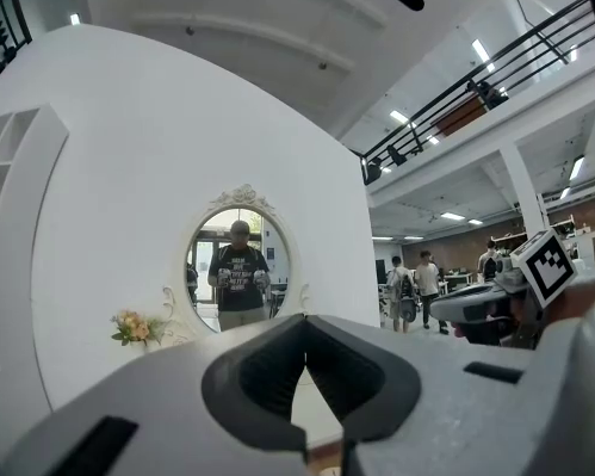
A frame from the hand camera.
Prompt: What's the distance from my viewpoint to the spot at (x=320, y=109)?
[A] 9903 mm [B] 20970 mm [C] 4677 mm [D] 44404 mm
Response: C

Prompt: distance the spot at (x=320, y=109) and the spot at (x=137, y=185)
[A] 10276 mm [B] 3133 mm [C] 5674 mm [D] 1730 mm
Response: C

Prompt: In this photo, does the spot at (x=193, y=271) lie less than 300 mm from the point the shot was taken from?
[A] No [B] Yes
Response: A

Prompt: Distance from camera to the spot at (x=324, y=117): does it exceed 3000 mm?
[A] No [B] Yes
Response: B

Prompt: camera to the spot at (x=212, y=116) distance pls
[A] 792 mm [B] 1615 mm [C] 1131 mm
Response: A

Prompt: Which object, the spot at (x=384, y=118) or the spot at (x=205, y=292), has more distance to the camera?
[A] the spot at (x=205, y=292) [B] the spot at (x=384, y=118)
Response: B

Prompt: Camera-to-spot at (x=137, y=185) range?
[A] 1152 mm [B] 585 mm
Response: B

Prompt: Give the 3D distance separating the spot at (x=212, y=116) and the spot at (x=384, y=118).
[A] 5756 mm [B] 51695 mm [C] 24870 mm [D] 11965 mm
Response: A

